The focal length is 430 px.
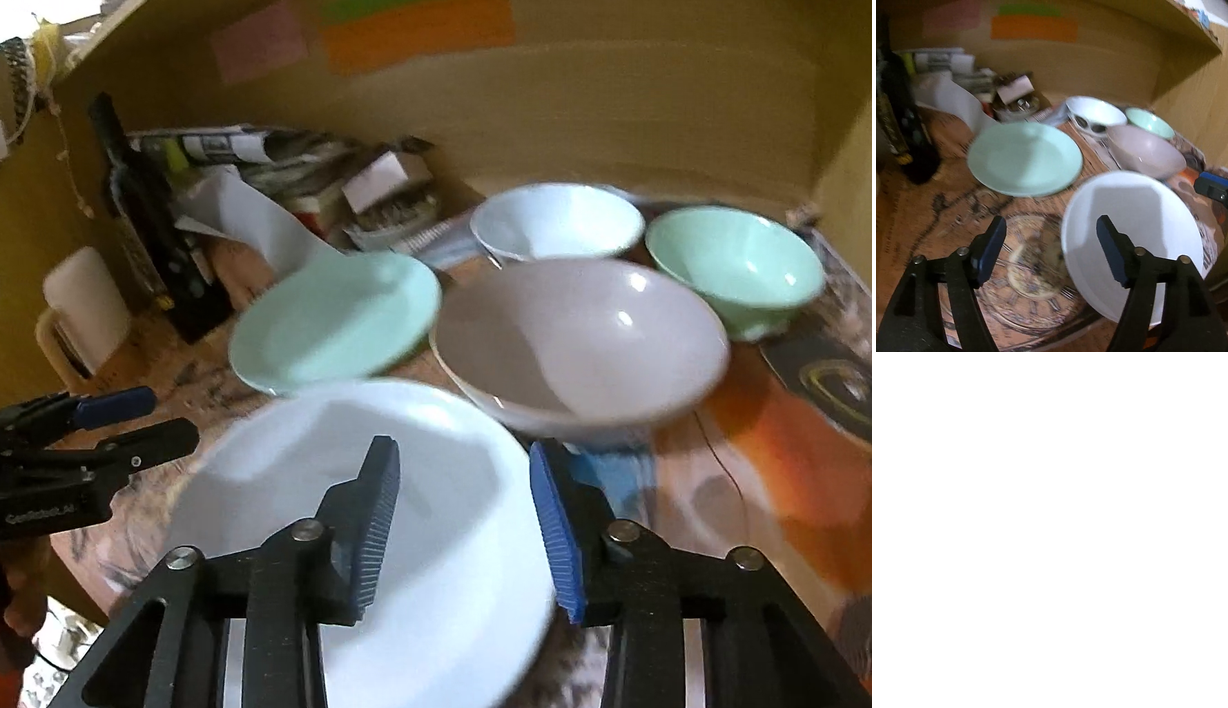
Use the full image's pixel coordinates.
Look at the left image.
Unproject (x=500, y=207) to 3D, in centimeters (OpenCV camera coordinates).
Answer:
(5.9, -13.9, 38.2)

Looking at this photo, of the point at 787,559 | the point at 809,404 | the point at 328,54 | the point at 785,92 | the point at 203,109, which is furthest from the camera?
the point at 203,109

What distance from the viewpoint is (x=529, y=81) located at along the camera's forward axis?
0.354m

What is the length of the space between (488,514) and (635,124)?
383 millimetres

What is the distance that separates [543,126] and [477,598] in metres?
0.413

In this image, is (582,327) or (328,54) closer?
(582,327)

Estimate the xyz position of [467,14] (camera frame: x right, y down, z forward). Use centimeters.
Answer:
(2.5, -33.3, 32.1)

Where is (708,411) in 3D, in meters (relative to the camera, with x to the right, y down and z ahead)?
(0.158, 0.034, 0.210)

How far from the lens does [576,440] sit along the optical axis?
7.05 inches

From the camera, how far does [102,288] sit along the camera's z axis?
13.63 inches

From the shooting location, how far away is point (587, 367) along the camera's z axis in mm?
260

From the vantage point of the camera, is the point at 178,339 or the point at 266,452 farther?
the point at 178,339

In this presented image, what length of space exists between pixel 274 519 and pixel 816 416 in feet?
1.051

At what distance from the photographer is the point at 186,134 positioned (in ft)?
1.170

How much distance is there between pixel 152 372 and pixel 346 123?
0.362m

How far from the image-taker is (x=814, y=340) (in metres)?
0.227

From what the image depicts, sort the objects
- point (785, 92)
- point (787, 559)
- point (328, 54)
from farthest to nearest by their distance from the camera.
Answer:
1. point (328, 54)
2. point (785, 92)
3. point (787, 559)

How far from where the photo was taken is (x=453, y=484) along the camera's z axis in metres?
0.201

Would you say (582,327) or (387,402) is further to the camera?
(582,327)

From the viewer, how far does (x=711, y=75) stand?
27.7cm

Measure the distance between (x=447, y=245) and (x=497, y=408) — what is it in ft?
0.862

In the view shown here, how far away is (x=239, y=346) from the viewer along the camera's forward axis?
34.0 centimetres

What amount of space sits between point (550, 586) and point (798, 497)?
0.449ft
